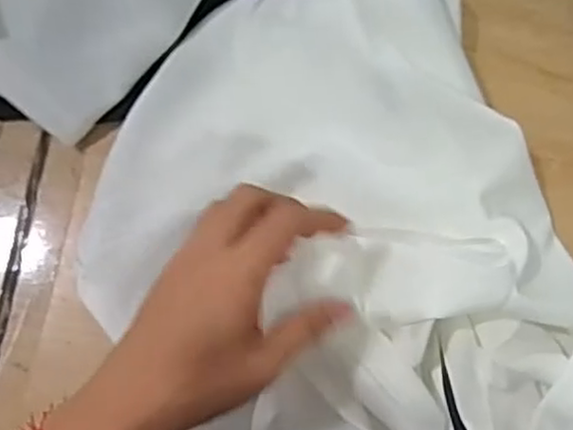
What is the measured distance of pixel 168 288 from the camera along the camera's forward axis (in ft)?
1.228

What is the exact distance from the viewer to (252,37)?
1.638 feet

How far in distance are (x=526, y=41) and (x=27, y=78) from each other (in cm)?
36.7

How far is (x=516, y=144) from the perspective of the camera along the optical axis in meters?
0.481

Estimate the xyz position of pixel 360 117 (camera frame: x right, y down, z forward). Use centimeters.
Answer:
(5.3, -6.6, 49.3)

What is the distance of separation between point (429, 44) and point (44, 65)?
0.842ft

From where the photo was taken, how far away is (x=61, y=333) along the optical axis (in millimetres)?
527

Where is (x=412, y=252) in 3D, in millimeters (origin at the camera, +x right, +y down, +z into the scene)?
(88, 26, 478)

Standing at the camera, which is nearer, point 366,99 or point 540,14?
point 366,99

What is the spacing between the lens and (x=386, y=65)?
484 mm

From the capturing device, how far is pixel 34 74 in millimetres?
518

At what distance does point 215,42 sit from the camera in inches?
19.80

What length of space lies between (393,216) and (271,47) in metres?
0.139

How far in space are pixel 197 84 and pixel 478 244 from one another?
0.220 m

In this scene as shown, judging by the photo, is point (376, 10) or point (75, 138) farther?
point (75, 138)

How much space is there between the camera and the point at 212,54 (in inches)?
19.82

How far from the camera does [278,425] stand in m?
0.467

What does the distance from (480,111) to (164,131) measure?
8.49 inches

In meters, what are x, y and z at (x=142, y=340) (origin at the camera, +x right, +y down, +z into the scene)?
(-0.070, 0.063, 0.360)

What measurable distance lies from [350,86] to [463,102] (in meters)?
0.078
